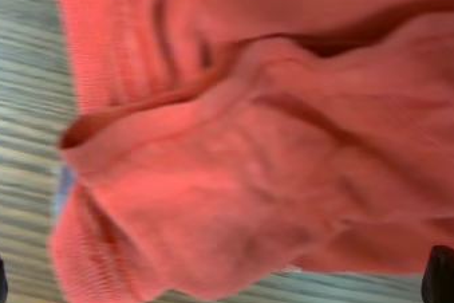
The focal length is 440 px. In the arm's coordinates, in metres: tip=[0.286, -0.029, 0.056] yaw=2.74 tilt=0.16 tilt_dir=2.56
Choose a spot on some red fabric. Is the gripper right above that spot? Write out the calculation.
Red fabric: at (358, 47)
Where the gripper would land: (186, 120)
Offset right in the picture ≈ 0.057 m
Offset up in the picture ≈ 0.027 m
Picture right, in the arm's axes = (cos(yaw), sin(yaw)) = (cos(2.74), sin(2.74)) = (-0.920, 0.391)
Picture up, in the arm's axes = (-sin(yaw), cos(yaw)) = (-0.391, -0.920)
Move = offset right × picture right + offset up × picture up = 0.057 × (-0.920, 0.391) + 0.027 × (-0.391, -0.920) = (-0.063, -0.003) m
Goal = tip + move = (0.286, -0.029) + (-0.063, -0.003) = (0.223, -0.032) m
Length of the move = √((-0.063)² + (-0.003)²) = 0.063 m
Lined up (within 0.02 m)? 0.063 ≥ 0.02, so no
